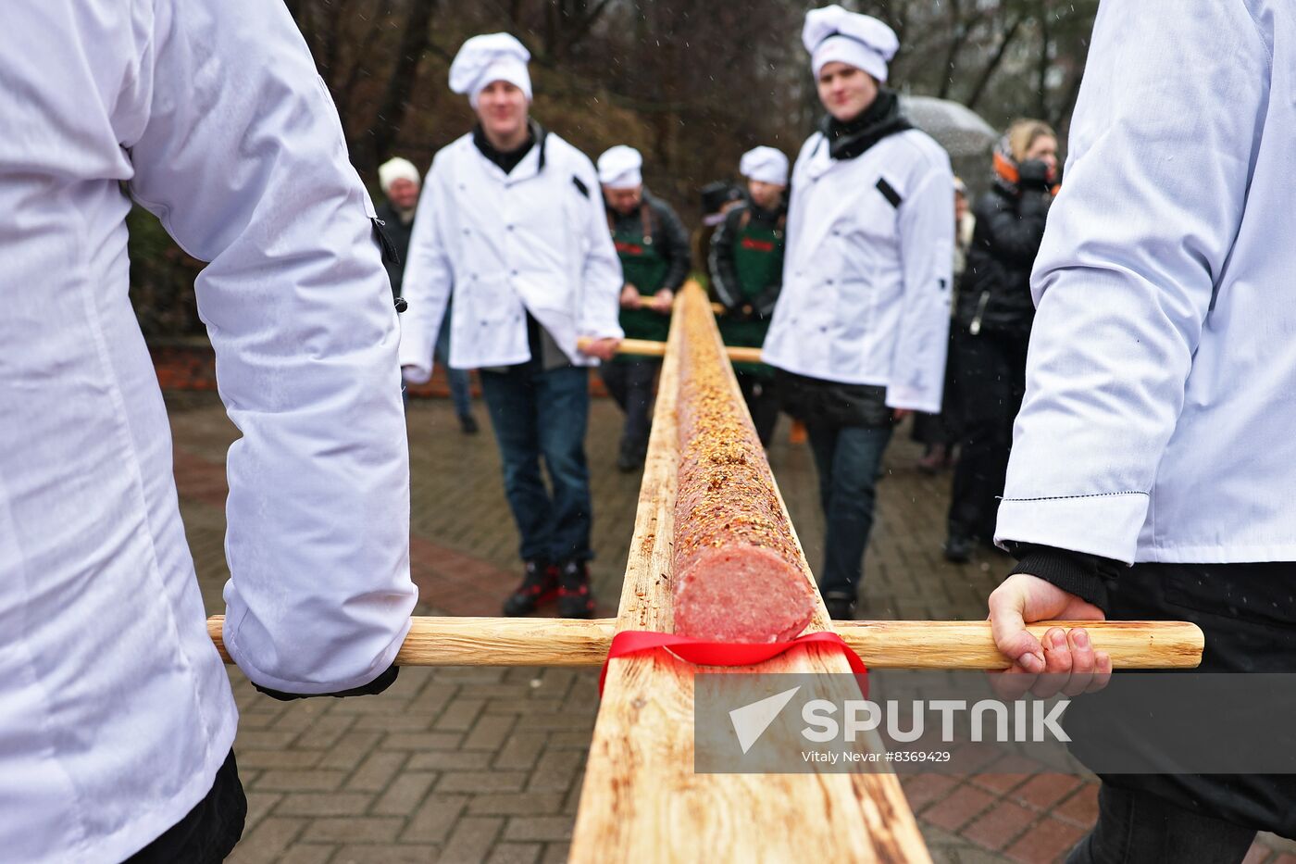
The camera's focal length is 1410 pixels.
the white chef hat near (490, 65) size along longest axis: 0.9 feet
the black scarf near (865, 127) depth estimate: 14.4 feet
